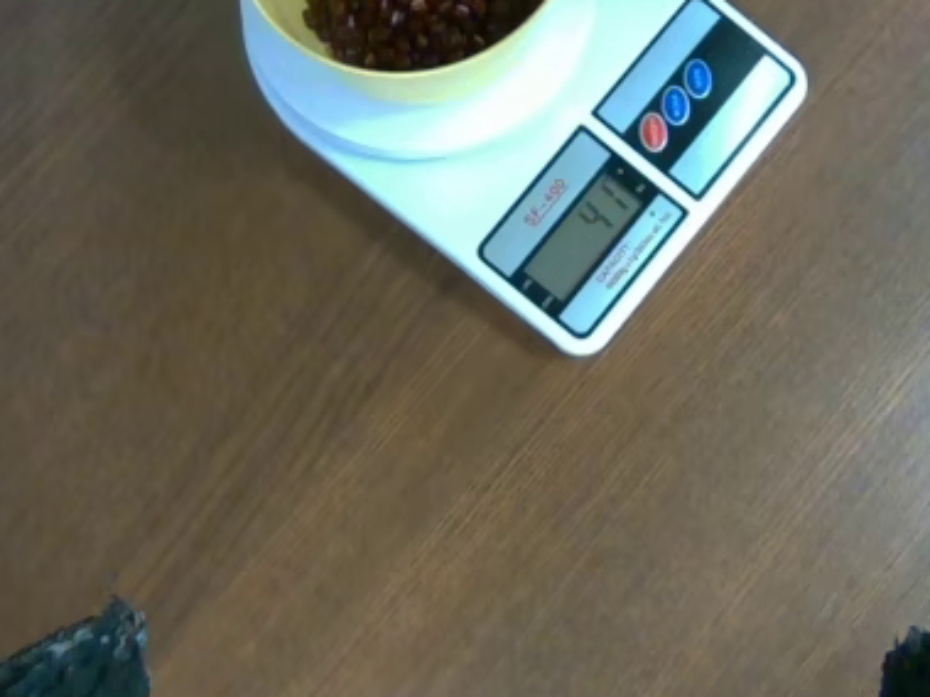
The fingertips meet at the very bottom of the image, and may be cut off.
- Side offset from my fingertips to the scale seen at <560, 177>?
- right 1.4 cm
- In this camera frame, is the bowl seen at <452, 87> above or below where the gripper is pointing, i.e. should it move up or down?
1) up
2) down
- 1
- Tell me whether the bowl seen at <452, 87> is left or right of the end effector.
1) left
2) right
- 1
- In the direction the fingers point, how far is the bowl seen at <452, 87> ahead of the jaws?
1) 22.8 cm
2) 14.6 cm
- 1
- In the wrist image, what vertical offset does the scale seen at <560, 177> have from the end effector's pointing axis?
- up 0.7 cm
